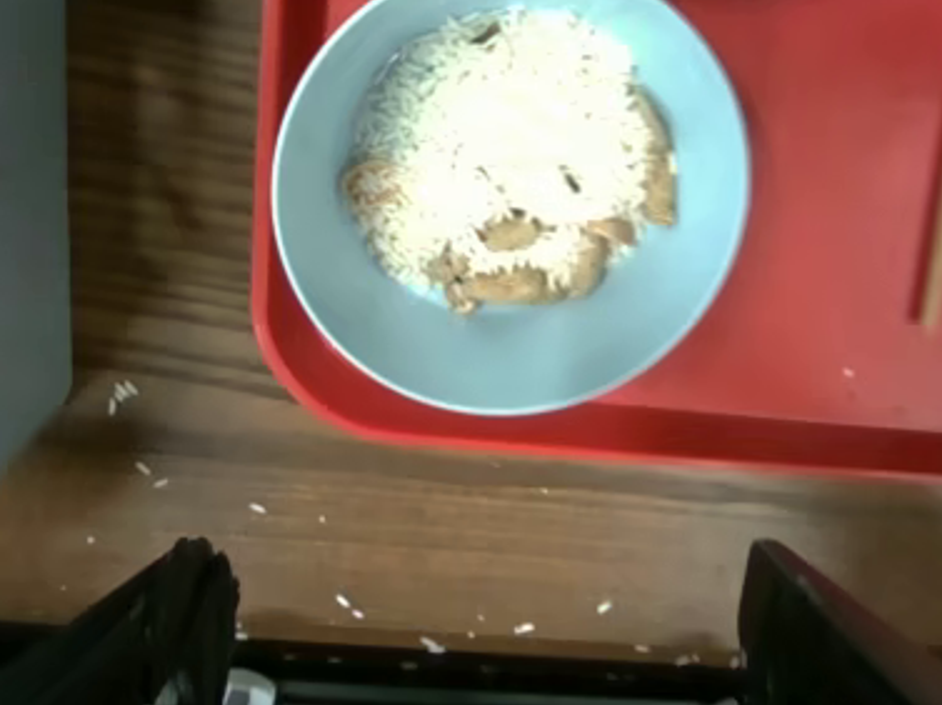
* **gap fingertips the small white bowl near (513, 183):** 0.158 m
